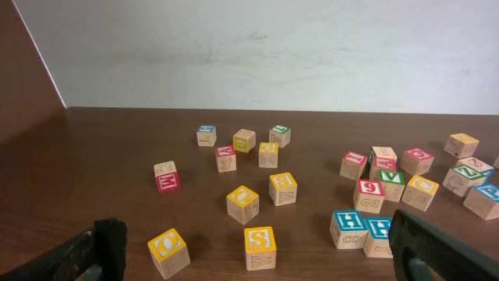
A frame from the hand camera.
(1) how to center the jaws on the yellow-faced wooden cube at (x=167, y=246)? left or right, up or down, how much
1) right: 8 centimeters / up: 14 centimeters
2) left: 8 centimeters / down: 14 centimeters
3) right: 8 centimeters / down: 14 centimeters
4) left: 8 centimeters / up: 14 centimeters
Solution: 2) left: 8 centimeters / down: 14 centimeters
